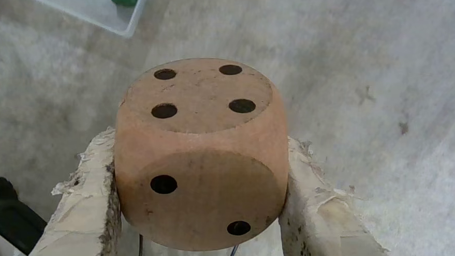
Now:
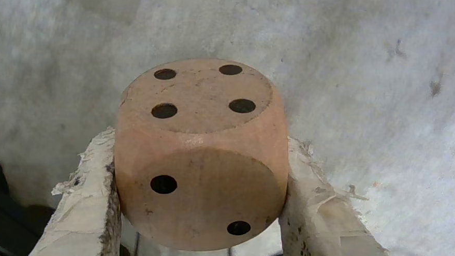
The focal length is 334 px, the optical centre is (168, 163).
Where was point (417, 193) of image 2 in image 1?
[400, 224]
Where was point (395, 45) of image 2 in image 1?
[365, 91]
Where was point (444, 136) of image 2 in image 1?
[418, 170]
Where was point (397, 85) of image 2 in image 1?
[370, 124]
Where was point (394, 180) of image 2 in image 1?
[377, 211]
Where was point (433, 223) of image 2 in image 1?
[419, 253]
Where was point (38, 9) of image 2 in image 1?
[63, 57]
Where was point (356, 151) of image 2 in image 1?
[340, 182]
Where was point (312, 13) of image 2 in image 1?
[293, 63]
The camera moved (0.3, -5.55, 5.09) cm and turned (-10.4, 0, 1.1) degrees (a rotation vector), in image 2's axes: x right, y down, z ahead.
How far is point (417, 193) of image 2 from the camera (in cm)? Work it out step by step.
Match in image 1: (400, 224)
Lens distortion: small
Corrected for the turn = (400, 224) rotated by (10.4, 0, -1.1) degrees = (397, 158)
Parallax in y = 158 - 193 = -35 px
Pixels from centre = 158 - 163 = -5 px
Depth = (focal length * move down - pixels from centre * move ahead) / parallax = (334 * (-5.55) - (-5) * 5.09) / (-35) = (-1853.7 - (-25.45)) / (-35) = -1828.25 / (-35) = 52.2 cm
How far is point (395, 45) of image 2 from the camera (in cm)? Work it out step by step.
Match in image 1: (365, 91)
Lens distortion: small
Corrected for the turn = (365, 91) rotated by (10.4, 0, -1.1) degrees = (375, 20)
Parallax in y = 20 - 45 = -25 px
Pixels from centre = 20 - 163 = -143 px
Depth = (focal length * move down - pixels from centre * move ahead) / parallax = (334 * (-5.55) - (-143) * 5.09) / (-25) = (-1853.7 - (-727.87)) / (-25) = -1125.83 / (-25) = 45.0 cm
